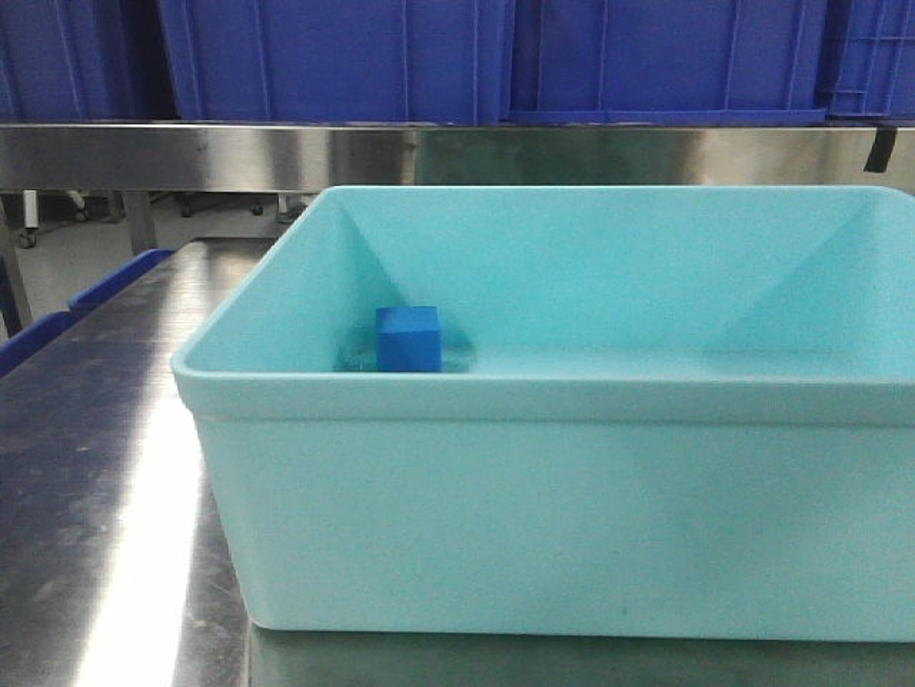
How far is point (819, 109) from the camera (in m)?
0.791
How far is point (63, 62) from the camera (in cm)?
67.1
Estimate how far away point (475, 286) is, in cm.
42.4
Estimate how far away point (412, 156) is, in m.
0.628
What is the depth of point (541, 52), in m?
0.765
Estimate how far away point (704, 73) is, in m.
0.769
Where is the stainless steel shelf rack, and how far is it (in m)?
(186, 159), 0.635 m
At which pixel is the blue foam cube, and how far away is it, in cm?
(411, 338), 37.7 cm
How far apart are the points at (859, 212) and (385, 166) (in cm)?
38.3
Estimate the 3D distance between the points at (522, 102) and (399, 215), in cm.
43.0
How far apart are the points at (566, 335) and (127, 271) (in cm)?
114.8
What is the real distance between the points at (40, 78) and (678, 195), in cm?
62.2
